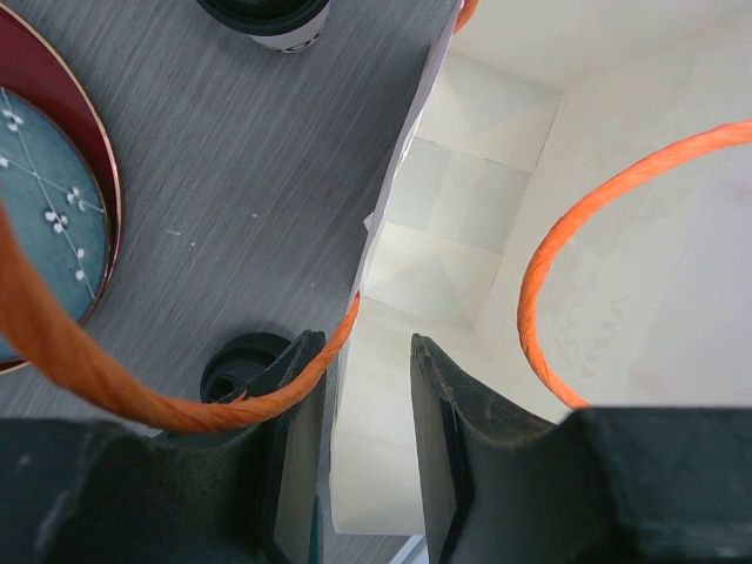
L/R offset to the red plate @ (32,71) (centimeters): 24.5 left
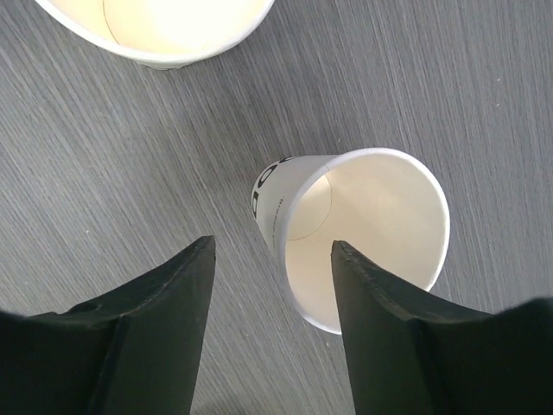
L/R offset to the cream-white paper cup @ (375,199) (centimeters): 6.1 right
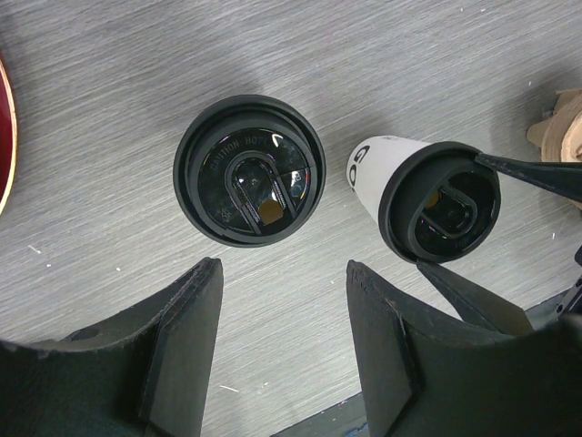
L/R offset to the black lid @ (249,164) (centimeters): 1.9 left
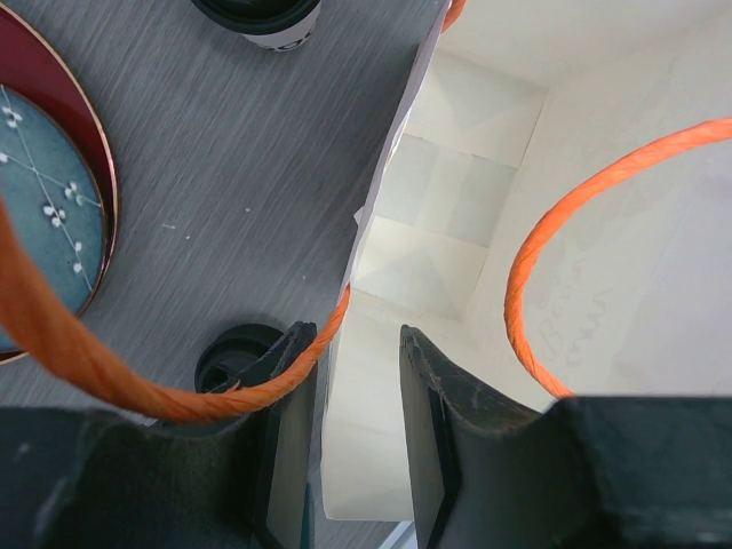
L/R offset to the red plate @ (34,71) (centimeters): 24.2 left
